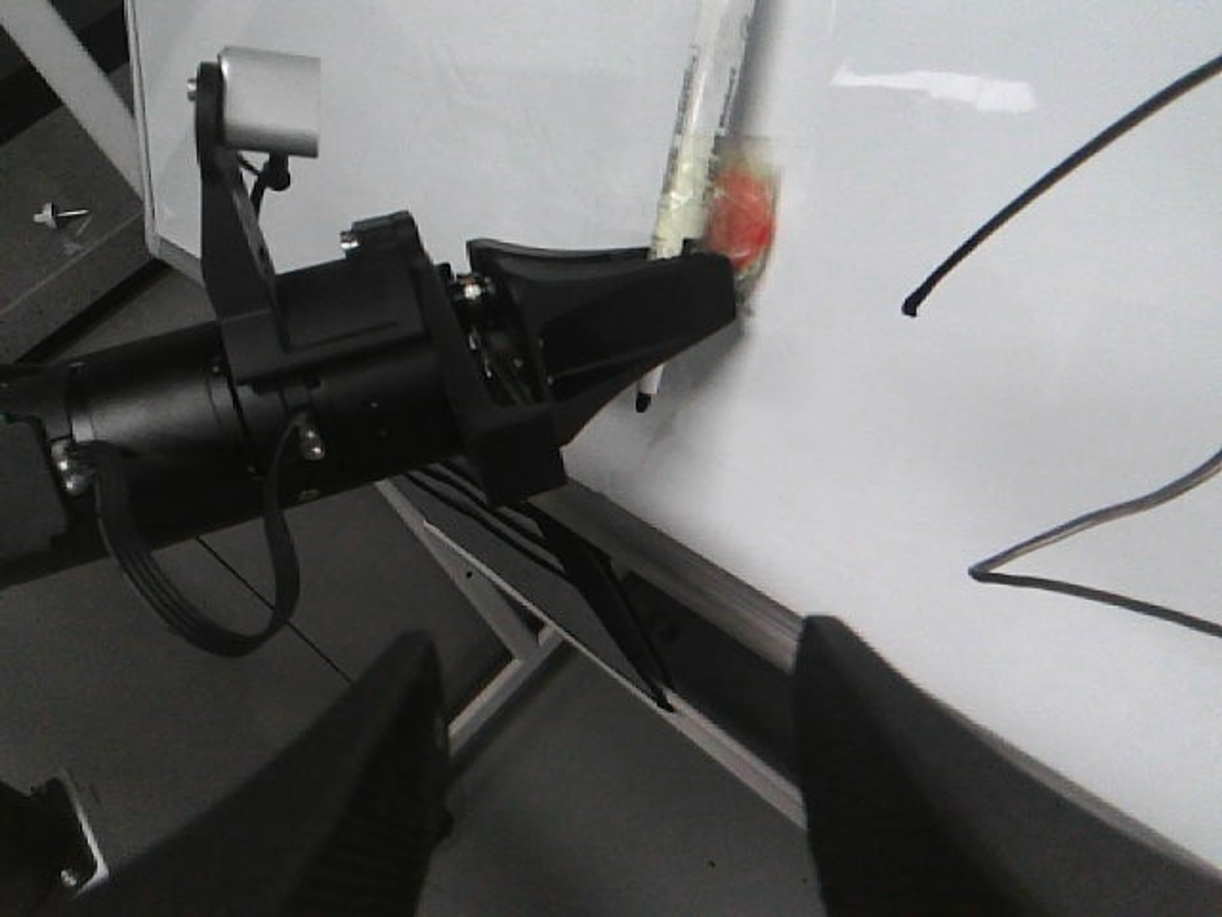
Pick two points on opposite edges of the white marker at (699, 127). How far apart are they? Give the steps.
Actual span ~ 1.4 cm
Edge pixels: (676, 122), (724, 133)
Span in the image = sqrt((724 - 676)**2 + (133 - 122)**2) = 49 px
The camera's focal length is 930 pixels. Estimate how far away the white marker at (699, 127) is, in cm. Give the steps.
Depth = focal length * actual span / span in the image = 930 * 1.4 / 49 = 26.6 cm
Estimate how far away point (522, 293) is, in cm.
25.3
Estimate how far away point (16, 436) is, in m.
0.230
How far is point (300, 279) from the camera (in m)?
0.250
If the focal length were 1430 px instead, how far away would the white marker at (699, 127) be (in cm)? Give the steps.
Depth = focal length * actual span / span in the image = 1430 * 1.4 / 49 = 40.9 cm
